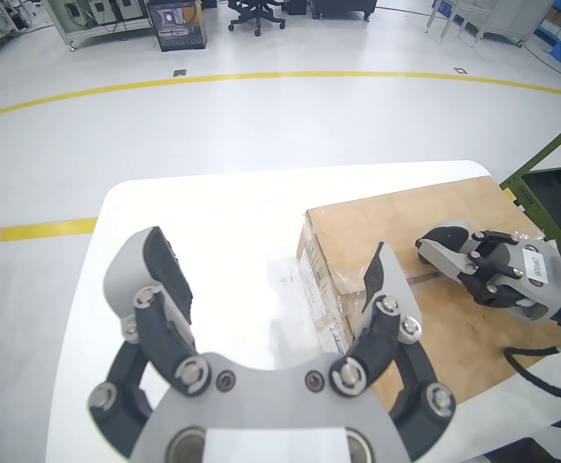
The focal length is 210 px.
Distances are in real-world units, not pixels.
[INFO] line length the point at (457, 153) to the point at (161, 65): 8.8 ft
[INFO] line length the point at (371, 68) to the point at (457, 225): 8.4 ft
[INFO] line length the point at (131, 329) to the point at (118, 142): 6.0 ft
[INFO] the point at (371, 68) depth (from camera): 6.6 ft
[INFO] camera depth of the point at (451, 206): 0.9 ft
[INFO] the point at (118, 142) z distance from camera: 4.7 ft
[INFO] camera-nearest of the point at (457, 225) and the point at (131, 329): The point at (131, 329)
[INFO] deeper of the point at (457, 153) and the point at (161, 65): The point at (161, 65)
